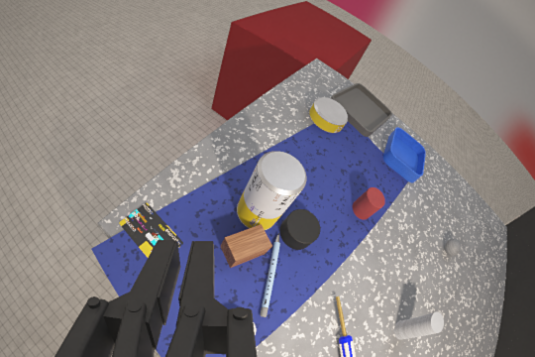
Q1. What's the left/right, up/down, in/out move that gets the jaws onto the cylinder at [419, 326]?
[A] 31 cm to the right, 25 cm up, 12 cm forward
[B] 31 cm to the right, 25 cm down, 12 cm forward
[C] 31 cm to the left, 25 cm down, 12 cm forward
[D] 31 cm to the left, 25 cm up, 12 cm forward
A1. B

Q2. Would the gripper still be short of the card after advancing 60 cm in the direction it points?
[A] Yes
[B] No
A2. B

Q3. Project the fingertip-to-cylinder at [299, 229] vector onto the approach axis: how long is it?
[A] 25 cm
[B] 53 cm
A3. A

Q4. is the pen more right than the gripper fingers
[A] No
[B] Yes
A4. B

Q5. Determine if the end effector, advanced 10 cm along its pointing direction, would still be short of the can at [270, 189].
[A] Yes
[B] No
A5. A

